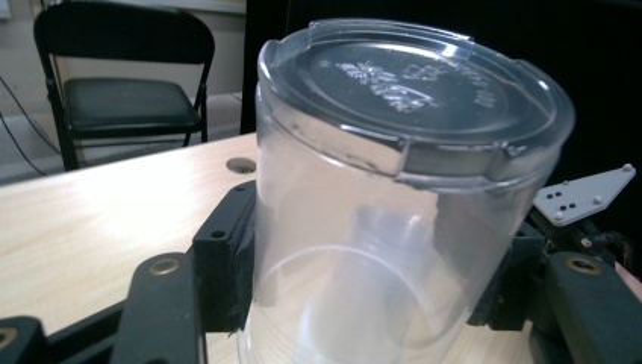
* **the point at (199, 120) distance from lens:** 119 cm
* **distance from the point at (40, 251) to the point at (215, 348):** 20 cm
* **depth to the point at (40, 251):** 32 cm
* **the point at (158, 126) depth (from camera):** 110 cm
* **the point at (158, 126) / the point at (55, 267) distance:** 88 cm
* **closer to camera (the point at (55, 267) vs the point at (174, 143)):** the point at (55, 267)
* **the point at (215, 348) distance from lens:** 28 cm
